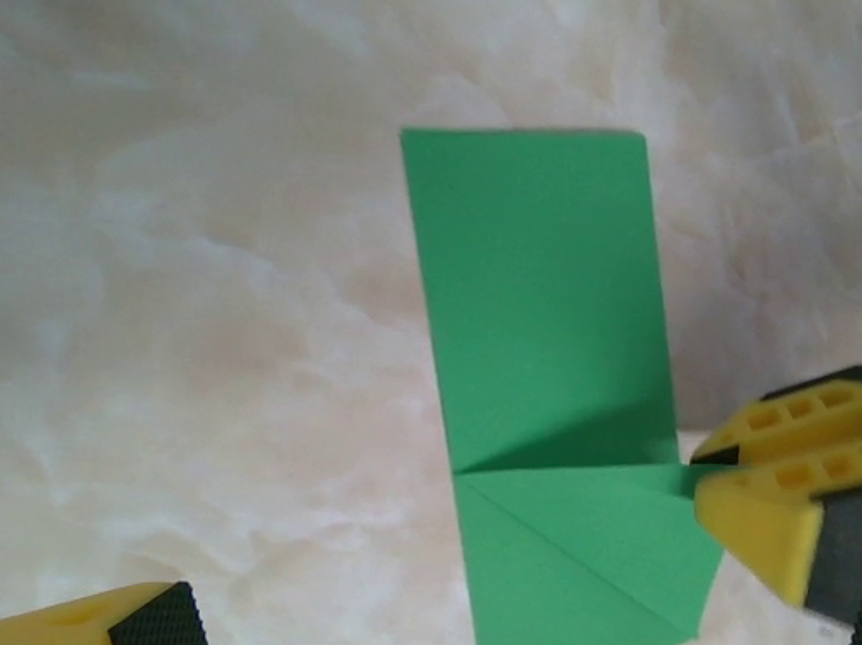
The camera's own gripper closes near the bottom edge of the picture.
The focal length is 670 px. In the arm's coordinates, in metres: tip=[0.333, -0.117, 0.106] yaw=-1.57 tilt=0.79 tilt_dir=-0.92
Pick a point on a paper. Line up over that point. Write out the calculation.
Paper: pixel (590, 559)
Where the gripper would land: (290, 510)
Error right in the image ≈ 0.101 m
Error up in the image ≈ -0.029 m
Image right, in the arm's axes = (cos(yaw), sin(yaw)) = (cos(-1.57), sin(-1.57)) = (0.001, -1.000)
Image up, in the arm's axes = (-sin(yaw), cos(yaw)) = (1.000, 0.001)
Move = error right * image right + error up * image up = 0.101 * (0.001, -1.000) + (-0.029) * (1.000, 0.001) = (-0.029, -0.101) m
New position = tip + move = (0.333, -0.117) + (-0.029, -0.101) = (0.304, -0.218) m
Length of the move = sqrt((-0.029)^2 + (-0.101)^2) = 0.105 m
Lined up before the move (within 0.02 m)? 0.105 >= 0.02, so no
